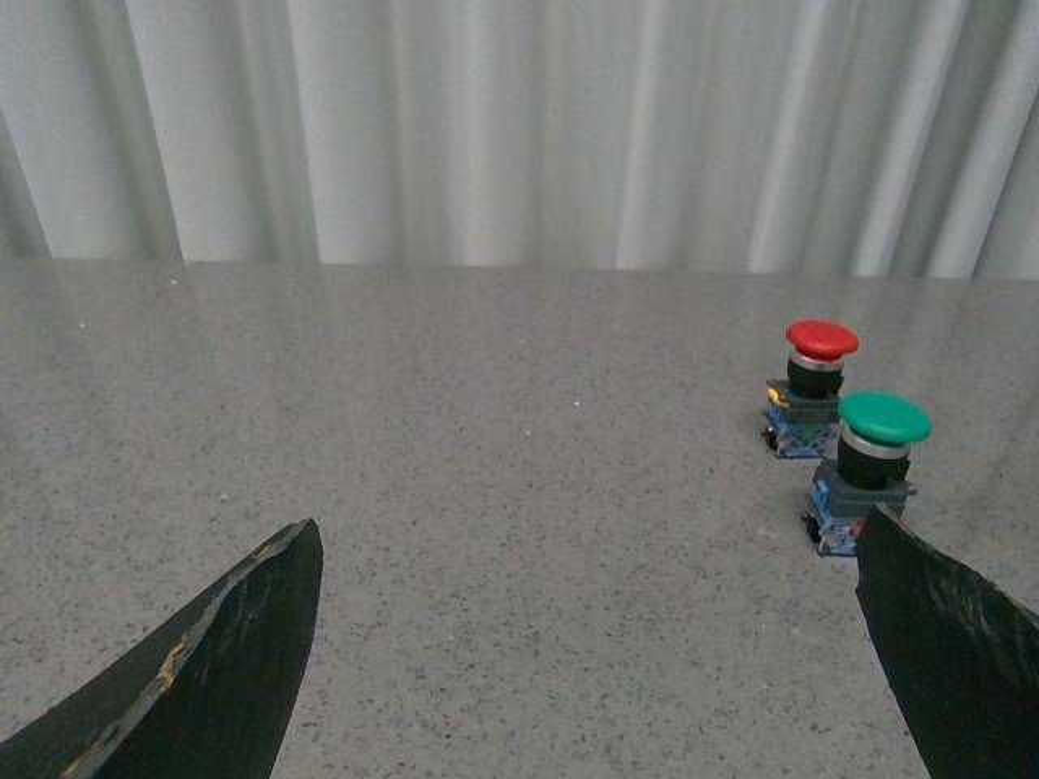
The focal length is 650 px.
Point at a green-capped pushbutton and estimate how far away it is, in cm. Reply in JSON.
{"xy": [882, 417], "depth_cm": 28.0}
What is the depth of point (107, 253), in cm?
70.8
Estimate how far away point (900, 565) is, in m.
0.09
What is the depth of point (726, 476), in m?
0.37
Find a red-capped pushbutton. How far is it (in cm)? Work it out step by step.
Location: (820, 340)
Opposite edges: (791, 340), (857, 340)
Size in pixels = 857 - 791 = 66 px
Physical size ~ 3.5 cm
Distance from the camera = focal length * physical size / size in pixels = 650 * 3.5 / 66 = 34.5 cm
